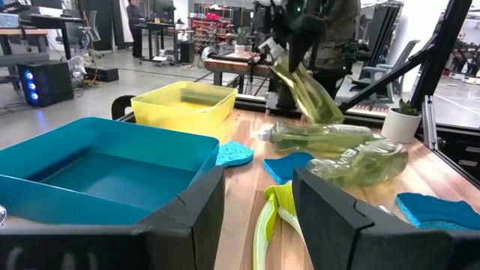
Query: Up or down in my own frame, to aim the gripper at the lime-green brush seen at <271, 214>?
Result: down
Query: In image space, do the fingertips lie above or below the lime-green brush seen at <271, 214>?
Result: above
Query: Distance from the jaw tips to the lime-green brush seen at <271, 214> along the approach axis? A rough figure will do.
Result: approx. 16 centimeters
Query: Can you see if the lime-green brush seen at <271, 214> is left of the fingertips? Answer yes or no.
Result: no
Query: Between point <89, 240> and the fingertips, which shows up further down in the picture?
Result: point <89, 240>
